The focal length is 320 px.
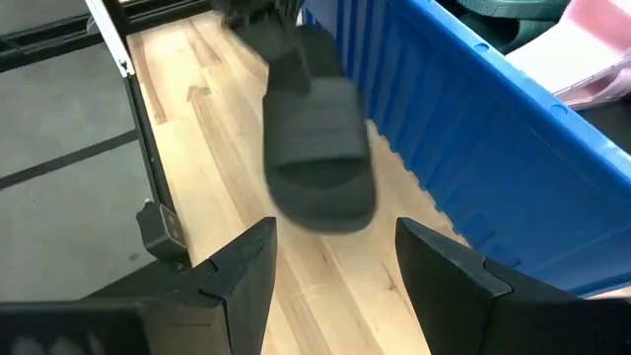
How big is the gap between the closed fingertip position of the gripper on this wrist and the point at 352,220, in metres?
0.186

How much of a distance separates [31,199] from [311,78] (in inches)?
61.78

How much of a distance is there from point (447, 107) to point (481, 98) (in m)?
0.046

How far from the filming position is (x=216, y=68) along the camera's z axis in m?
0.514

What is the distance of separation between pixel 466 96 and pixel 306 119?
5.07 inches

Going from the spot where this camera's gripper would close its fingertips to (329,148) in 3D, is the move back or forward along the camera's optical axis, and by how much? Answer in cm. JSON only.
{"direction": "forward", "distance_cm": 15.4}

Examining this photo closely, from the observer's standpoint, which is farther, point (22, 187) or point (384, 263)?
point (22, 187)

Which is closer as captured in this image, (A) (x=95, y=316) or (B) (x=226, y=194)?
(A) (x=95, y=316)

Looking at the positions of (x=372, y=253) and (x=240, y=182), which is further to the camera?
(x=240, y=182)

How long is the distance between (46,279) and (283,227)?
1235mm

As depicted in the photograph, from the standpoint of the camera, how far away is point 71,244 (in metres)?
1.197

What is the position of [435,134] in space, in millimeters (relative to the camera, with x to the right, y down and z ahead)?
(120, -42, 319)

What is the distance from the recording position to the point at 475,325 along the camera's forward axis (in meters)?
0.064

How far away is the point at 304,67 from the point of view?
0.252 m

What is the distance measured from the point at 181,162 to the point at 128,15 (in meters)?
0.347

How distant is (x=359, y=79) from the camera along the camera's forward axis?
0.423 m

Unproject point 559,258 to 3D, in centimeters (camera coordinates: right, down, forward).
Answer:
(18.3, 6.1, 23.8)

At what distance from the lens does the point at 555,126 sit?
18.3 centimetres

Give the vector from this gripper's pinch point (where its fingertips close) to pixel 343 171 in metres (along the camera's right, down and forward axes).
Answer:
(0.014, -0.023, 0.163)

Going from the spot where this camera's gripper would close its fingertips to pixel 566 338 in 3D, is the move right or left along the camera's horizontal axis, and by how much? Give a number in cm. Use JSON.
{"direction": "right", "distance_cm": 2.4}

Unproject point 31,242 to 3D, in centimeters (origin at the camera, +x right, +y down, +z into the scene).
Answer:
(-107.7, 24.8, 120.7)

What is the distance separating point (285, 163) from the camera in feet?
0.878

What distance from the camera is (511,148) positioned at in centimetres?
23.3

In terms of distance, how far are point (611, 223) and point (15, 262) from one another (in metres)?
1.628

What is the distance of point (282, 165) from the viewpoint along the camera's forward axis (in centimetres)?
26.9

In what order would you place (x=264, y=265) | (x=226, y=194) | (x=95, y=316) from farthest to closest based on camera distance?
1. (x=226, y=194)
2. (x=264, y=265)
3. (x=95, y=316)

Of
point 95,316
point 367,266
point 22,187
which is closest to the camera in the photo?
point 95,316
